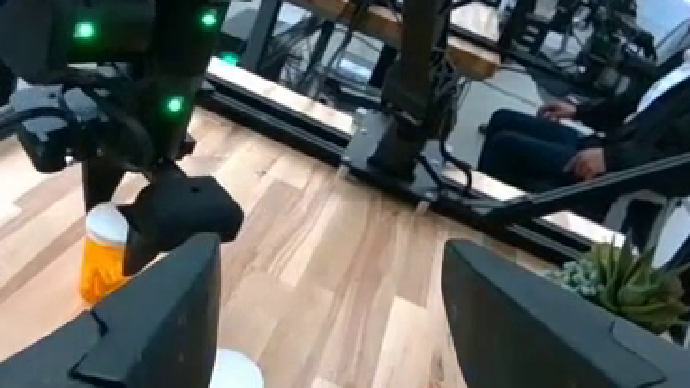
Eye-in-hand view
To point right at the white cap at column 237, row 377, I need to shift 2 inches left and 7 inches down.
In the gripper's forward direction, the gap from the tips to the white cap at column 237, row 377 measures 8 inches.
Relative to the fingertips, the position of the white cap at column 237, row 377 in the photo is lower.
